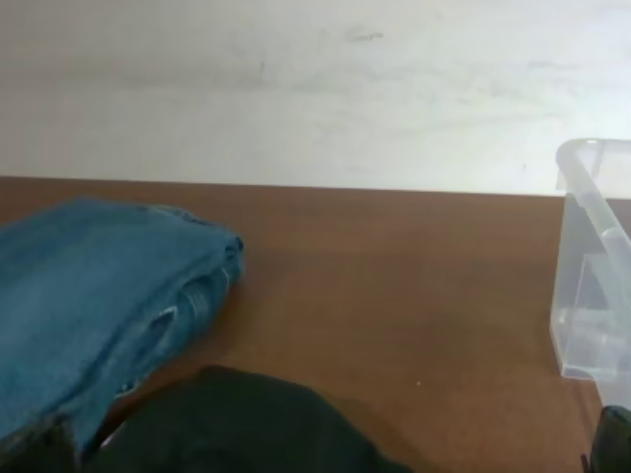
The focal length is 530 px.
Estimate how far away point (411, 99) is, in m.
0.574
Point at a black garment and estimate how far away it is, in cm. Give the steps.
Location: (237, 462)
Opposite edges: (95, 454), (380, 454)
Size in the image = 380 − 95 = 285 px
Real size ≈ 13.2 cm
Distance = focal length × real size ÷ size in the image = 530 × 13.2 ÷ 285 = 24.5 cm
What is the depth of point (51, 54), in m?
0.589
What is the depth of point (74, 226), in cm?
42.4
